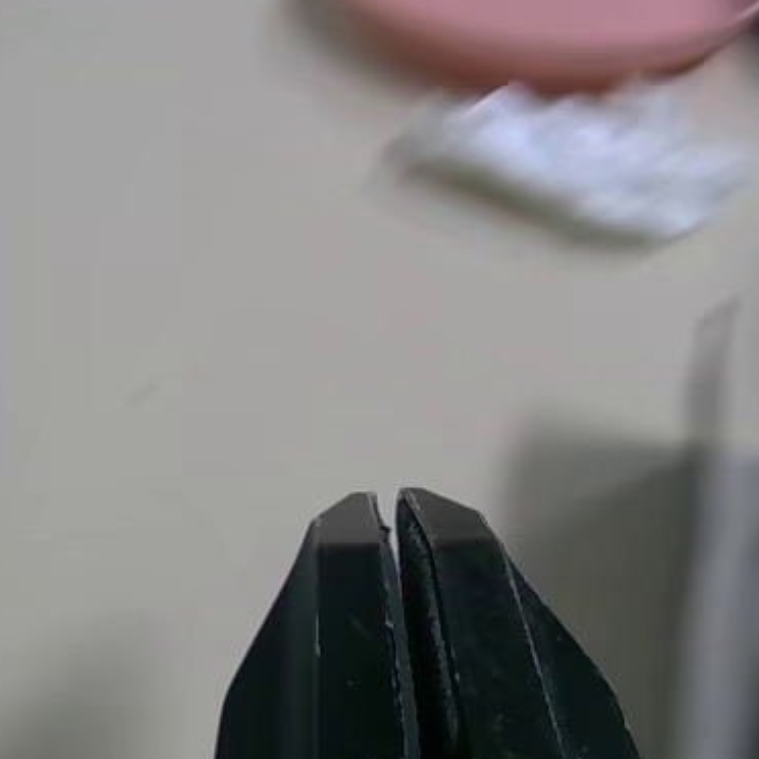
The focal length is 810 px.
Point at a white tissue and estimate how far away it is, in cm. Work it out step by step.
Pixel: (613, 160)
Edges: (421, 163), (745, 163)
Apparent size = 745 − 421 = 324 px
Physical size ≈ 10.4 cm
Depth = focal length × physical size ÷ apparent size = 810 × 10.4 ÷ 324 = 26.0 cm
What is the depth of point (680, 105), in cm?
28.0
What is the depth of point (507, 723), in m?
0.061
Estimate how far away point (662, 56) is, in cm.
28.9
